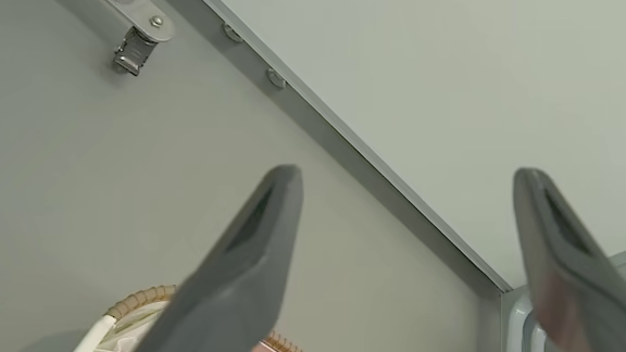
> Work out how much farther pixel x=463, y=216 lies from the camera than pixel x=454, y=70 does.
16.5cm
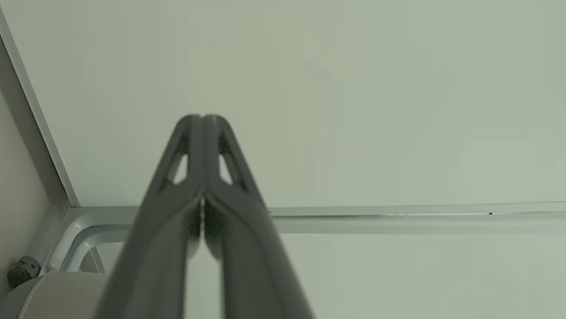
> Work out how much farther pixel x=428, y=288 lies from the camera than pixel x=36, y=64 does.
46.0cm
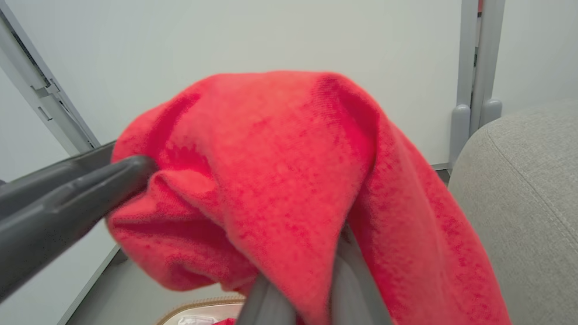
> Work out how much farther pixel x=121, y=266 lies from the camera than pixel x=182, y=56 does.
18.0cm
